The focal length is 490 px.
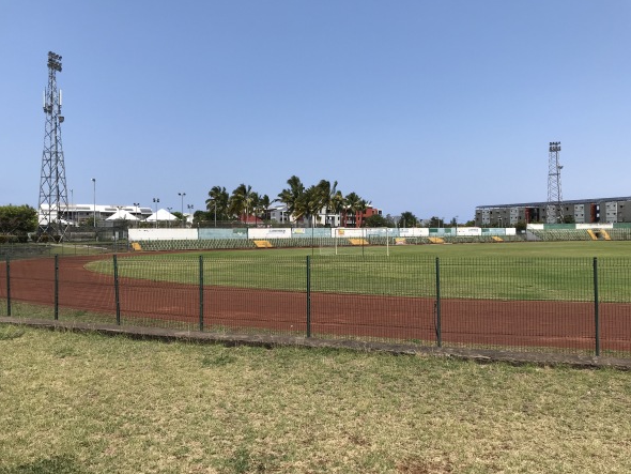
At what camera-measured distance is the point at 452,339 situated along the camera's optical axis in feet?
34.1

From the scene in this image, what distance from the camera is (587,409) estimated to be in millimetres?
5788

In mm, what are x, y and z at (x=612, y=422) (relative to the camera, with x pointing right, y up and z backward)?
(3281, -2047, -5385)

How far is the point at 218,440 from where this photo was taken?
508 centimetres

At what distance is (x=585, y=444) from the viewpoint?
4.83 m

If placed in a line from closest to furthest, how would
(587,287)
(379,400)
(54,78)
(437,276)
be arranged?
1. (379,400)
2. (437,276)
3. (587,287)
4. (54,78)

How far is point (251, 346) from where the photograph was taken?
30.3 feet

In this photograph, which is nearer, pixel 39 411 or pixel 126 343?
pixel 39 411

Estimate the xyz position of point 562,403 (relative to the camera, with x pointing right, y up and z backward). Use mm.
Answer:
(3027, -2050, -5984)

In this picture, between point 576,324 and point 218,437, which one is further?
point 576,324

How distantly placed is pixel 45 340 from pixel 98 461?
248 inches

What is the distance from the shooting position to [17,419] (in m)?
5.63

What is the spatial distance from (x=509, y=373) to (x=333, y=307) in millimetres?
8281

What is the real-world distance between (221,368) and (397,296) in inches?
393

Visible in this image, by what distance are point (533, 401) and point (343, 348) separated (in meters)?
3.49

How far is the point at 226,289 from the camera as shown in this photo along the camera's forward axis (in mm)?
18763

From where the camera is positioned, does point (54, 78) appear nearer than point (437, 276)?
No

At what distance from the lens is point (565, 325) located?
12.1 metres

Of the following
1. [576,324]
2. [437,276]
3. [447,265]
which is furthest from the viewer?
[447,265]

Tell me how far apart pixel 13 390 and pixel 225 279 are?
56.0ft

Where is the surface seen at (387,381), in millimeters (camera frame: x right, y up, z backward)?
(1040, -2081, -7028)

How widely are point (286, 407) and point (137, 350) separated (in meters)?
4.26

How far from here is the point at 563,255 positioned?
4278cm
